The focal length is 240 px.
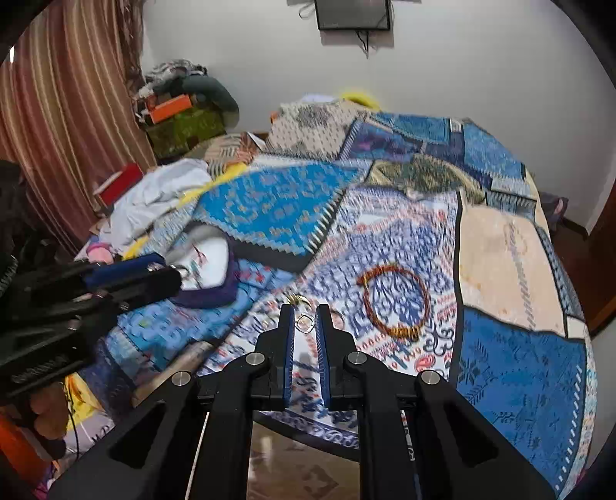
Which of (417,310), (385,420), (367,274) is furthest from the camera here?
(367,274)

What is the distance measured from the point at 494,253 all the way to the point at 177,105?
1.678 metres

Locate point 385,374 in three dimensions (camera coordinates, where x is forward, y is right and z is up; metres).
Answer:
(0.069, 0.029, -0.040)

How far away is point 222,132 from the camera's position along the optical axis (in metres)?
1.623

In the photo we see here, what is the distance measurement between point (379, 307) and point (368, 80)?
142.9 centimetres

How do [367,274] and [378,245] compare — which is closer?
[367,274]

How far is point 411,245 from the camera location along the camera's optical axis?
0.207 meters

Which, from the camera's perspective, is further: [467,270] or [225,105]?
[225,105]

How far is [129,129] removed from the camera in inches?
49.04

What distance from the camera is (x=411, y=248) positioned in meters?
0.203

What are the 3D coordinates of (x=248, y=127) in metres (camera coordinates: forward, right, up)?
(1.610, -0.391, 0.975)

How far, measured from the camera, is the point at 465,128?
540 millimetres

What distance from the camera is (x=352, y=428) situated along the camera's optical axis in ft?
0.358

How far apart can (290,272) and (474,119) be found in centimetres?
147.9

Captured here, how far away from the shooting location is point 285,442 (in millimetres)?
105

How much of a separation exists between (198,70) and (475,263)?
1878mm

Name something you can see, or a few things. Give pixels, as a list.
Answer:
- small silver ring [304, 322]
- red-and-gold cord bracelet [395, 300]

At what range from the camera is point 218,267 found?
0.816 ft
